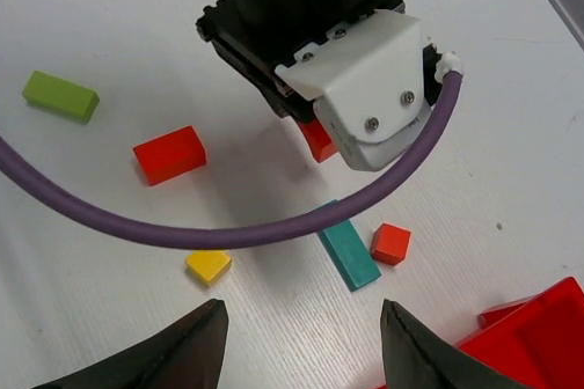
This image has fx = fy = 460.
If this photo were mirrored left-to-right, would the lime bar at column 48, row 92 then appear to the left of the red block at column 176, row 153? Answer: No.
Would the lime bar mostly fit inside a crop of the image's right half? Answer: No.
Is a rightward sweep from the image centre the one that risks meeting the red block at column 176, row 153? Answer: No.
If the photo is cropped starting at the upper edge, would the red block at column 176, row 153 be removed before the yellow cube at column 207, row 265? Answer: Yes.
